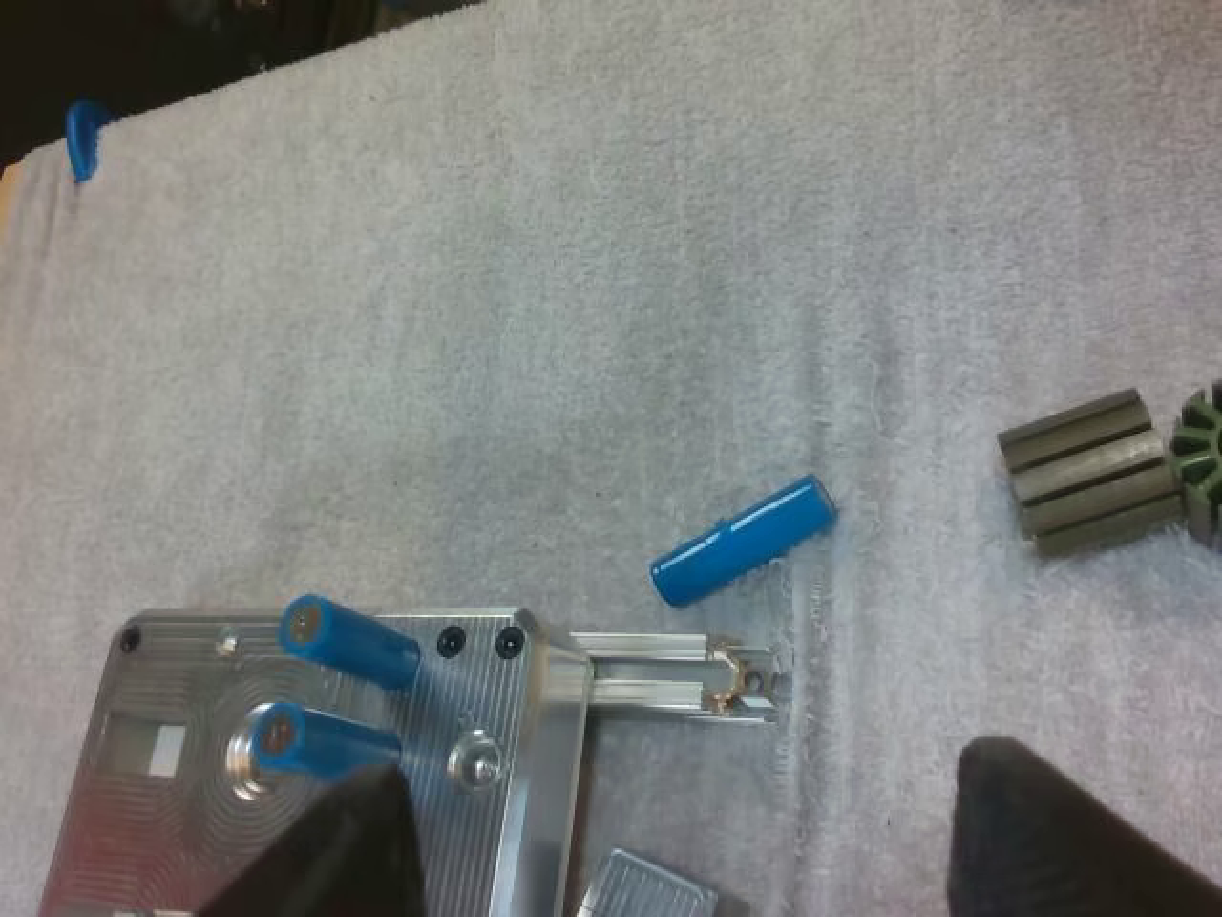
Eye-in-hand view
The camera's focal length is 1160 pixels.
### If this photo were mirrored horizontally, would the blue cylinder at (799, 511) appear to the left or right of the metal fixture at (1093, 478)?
right

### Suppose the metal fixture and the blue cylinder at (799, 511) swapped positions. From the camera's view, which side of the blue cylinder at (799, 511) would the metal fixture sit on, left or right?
left

